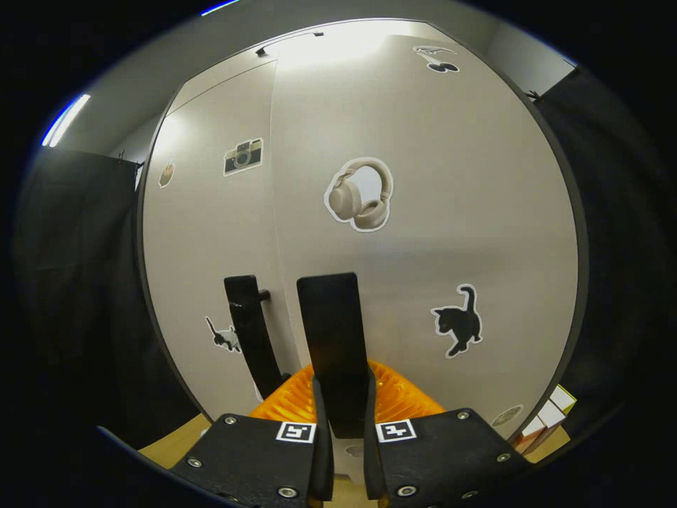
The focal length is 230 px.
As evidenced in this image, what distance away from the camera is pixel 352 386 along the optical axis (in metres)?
0.112

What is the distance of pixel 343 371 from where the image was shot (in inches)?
4.41

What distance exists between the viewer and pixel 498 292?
143 mm

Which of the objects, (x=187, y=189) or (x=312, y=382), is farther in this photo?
(x=187, y=189)

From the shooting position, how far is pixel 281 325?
0.192 meters

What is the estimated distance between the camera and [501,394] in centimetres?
13.5

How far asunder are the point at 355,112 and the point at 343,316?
0.189 meters

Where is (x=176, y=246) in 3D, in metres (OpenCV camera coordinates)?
(-0.197, -0.012, 0.223)

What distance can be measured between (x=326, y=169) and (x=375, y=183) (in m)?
0.042

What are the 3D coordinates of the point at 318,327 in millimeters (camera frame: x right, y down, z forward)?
(-11, 44, 112)

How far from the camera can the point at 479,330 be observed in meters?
0.146

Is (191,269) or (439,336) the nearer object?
(439,336)

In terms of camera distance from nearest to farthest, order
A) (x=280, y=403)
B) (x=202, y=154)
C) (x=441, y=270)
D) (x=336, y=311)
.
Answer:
1. (x=280, y=403)
2. (x=336, y=311)
3. (x=441, y=270)
4. (x=202, y=154)

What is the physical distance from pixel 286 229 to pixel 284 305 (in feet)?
0.243

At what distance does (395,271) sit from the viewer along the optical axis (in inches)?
6.38

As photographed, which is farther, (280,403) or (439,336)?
(439,336)

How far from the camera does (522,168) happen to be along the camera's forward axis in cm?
13.1

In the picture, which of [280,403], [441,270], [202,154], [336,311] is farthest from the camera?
[202,154]

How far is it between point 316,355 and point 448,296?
0.350 ft

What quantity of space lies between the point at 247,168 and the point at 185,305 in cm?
19.5

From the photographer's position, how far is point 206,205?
0.687ft

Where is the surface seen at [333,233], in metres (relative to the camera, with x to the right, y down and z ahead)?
(-0.004, -0.018, 0.173)

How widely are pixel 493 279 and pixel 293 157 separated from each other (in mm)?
202
